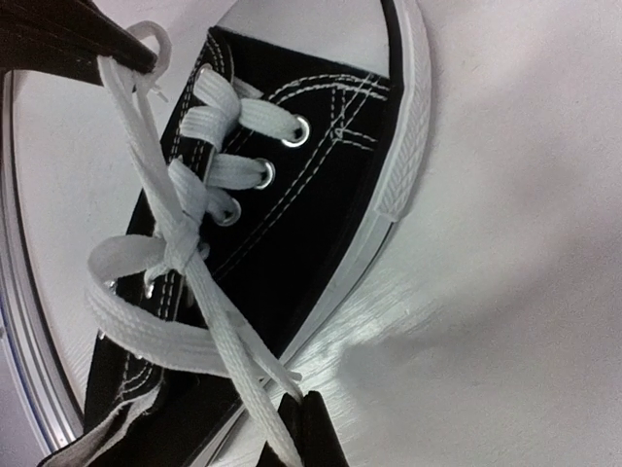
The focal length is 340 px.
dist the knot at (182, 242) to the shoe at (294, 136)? approx. 48 millimeters
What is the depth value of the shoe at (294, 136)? approx. 101 millimeters
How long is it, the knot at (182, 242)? approx. 13 millimeters
